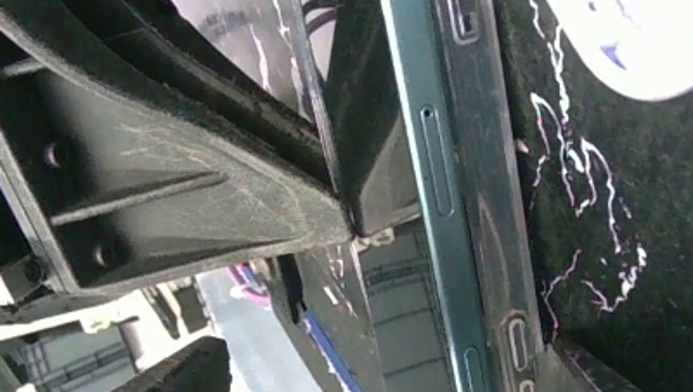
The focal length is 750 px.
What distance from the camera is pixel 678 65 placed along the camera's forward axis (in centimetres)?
7.6

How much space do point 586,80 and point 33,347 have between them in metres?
2.980

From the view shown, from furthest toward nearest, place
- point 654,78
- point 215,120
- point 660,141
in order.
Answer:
point 215,120, point 660,141, point 654,78

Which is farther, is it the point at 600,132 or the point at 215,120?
the point at 215,120

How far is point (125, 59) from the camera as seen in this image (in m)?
0.215

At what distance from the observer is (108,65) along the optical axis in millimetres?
195

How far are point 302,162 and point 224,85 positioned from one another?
32 millimetres

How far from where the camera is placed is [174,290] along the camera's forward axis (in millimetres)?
1006

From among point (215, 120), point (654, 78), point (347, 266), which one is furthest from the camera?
point (347, 266)

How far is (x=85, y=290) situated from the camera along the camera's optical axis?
20.9 centimetres

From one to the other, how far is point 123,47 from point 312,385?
27.2 cm

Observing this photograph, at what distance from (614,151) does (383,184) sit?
0.074m

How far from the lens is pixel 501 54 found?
129 mm

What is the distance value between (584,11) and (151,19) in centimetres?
15.6

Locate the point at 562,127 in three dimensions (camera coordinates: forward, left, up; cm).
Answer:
(11.9, -3.5, 1.1)

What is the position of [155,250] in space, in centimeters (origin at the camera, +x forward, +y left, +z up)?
(21.3, 5.2, -1.6)

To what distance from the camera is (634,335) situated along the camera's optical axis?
120mm

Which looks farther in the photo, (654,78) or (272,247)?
(272,247)

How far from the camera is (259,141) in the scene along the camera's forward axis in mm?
197

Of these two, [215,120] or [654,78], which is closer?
[654,78]

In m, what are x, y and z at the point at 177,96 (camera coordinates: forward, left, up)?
(0.196, 0.042, 0.024)

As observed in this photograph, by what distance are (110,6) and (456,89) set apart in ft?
0.404

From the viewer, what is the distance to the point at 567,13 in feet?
0.292
